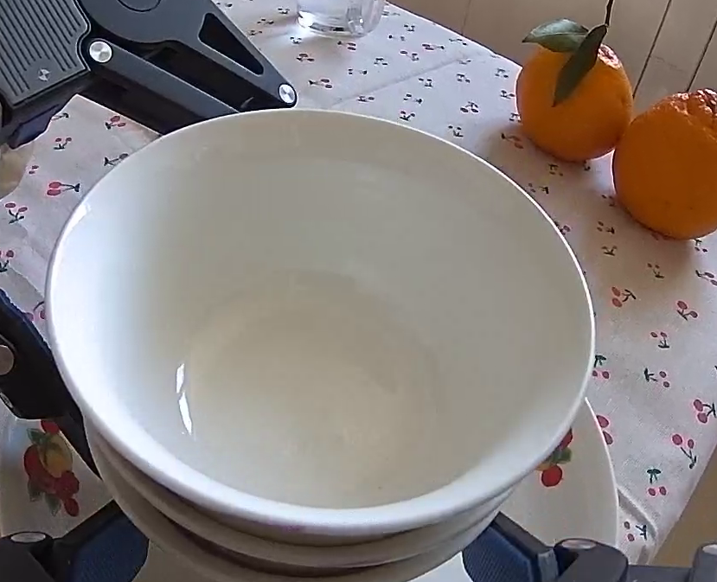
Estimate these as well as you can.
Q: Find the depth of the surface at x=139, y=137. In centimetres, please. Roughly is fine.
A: 34
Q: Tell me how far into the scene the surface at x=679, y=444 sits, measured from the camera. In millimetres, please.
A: 259
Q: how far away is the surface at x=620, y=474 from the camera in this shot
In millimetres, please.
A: 242
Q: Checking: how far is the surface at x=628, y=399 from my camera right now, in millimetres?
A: 271
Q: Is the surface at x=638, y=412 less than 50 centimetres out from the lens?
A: Yes.
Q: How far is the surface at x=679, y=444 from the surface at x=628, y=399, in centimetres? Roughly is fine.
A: 3
